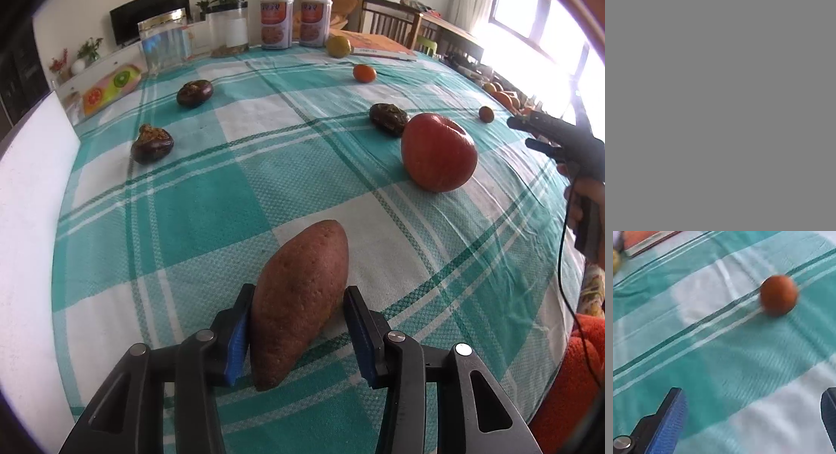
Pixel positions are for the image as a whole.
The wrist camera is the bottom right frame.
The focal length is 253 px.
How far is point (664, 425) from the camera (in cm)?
8.8
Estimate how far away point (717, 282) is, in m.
0.262
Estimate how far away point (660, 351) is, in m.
0.221
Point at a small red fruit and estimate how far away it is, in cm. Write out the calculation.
Pixel: (778, 295)
Opposite edges: (760, 304), (797, 285)
Apparent size = sqrt((797 - 760)^2 + (304 - 285)^2) = 42 px
True size: about 3.3 cm
Depth = focal length * true size / apparent size = 253 * 3.3 / 42 = 19.9 cm
